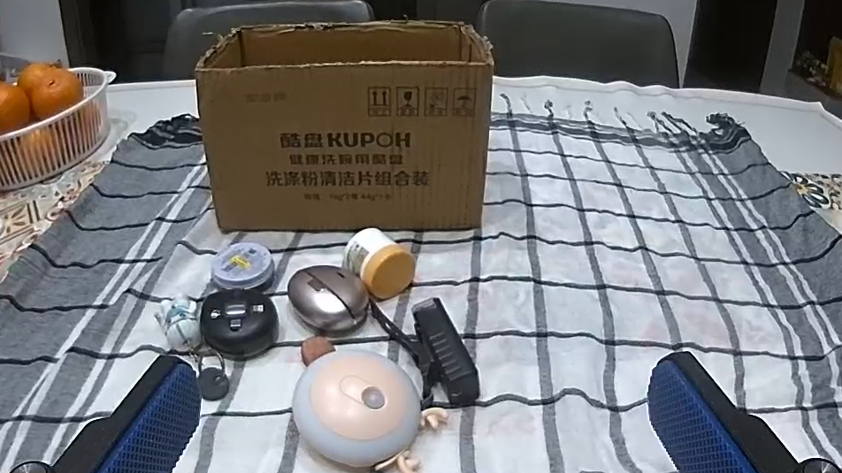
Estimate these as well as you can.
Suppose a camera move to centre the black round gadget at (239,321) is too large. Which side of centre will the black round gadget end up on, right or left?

right

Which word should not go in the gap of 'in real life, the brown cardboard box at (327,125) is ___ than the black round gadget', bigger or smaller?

smaller

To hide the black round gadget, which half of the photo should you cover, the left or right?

left

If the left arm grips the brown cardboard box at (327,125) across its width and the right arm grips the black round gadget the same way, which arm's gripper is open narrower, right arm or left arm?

right arm

